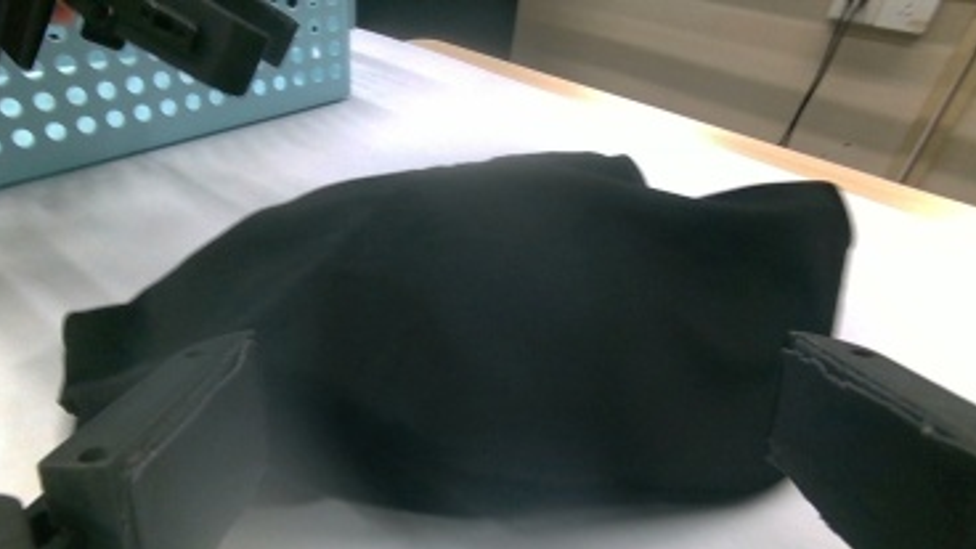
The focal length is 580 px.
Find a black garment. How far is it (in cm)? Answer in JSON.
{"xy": [436, 377], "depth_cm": 16.6}
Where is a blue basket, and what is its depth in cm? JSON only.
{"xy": [102, 104], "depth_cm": 30.9}
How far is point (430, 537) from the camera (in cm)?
16.0
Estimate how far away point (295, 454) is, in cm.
17.1
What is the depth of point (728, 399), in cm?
18.2
